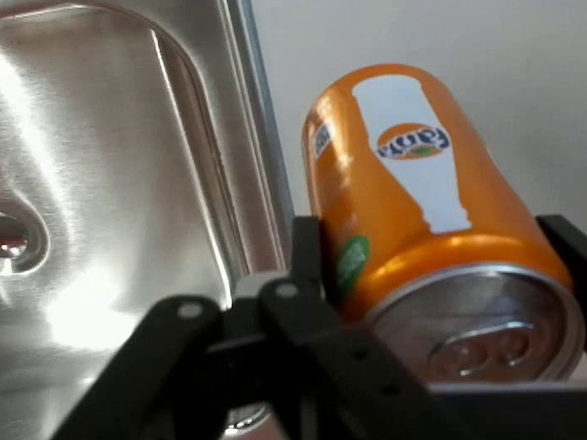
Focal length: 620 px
[request] In the actual world, the spot at 189,322 is how far from the can located at 412,164 in cm? Just the number.
[reply] 6.9
[request] In the actual world, the spot at 60,343 is how far from the spot at 508,158 in cm? Just the number.
[reply] 25.4
[request] In the actual world, the spot at 379,280 is how far from the spot at 526,248 in cm? Just the number.
[reply] 3.2
[request] In the actual world, the spot at 227,322 is how far from the spot at 31,93 in cm? Just the number.
[reply] 20.3
